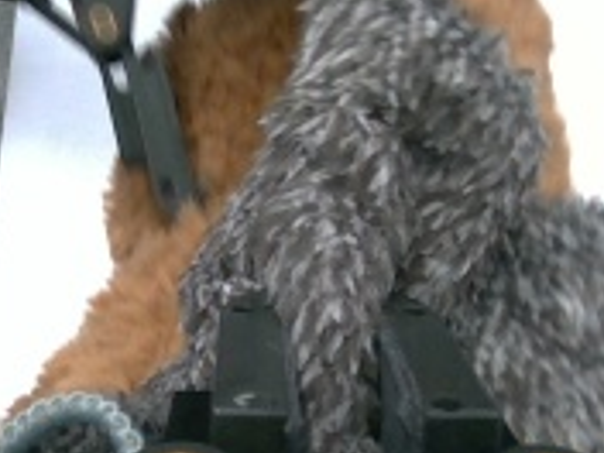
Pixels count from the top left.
1. In terms of distance to the camera, which is greater: pixel <324, 293> or pixel <84, 29>?
[1] pixel <324, 293> [2] pixel <84, 29>
2
2. In terms of distance to the camera, which is greater: pixel <101, 8> or pixel <588, 341>?
[1] pixel <588, 341> [2] pixel <101, 8>
2
3. In terms of distance to the camera, which is greater: pixel <368, 331> or pixel <66, 108>?
[1] pixel <368, 331> [2] pixel <66, 108>
2
